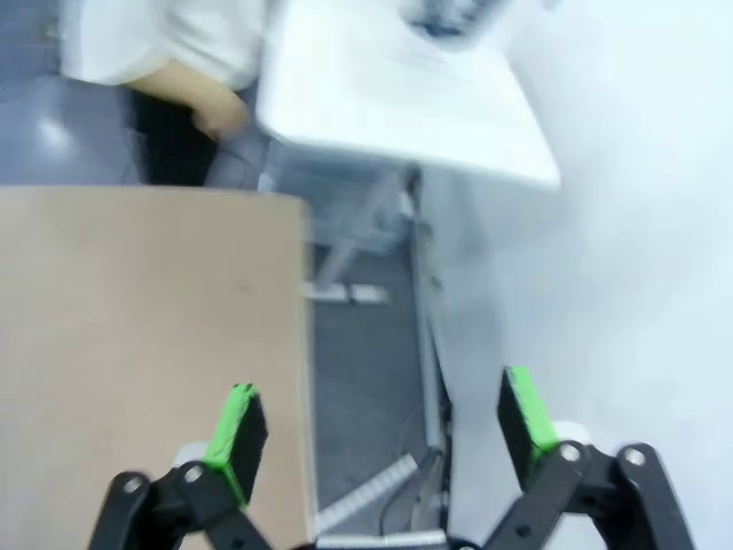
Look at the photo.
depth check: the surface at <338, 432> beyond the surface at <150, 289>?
Yep
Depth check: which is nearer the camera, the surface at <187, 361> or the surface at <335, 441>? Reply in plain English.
The nearer one is the surface at <187, 361>.
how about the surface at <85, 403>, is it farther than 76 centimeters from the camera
Nope
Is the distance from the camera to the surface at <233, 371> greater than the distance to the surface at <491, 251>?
Nope
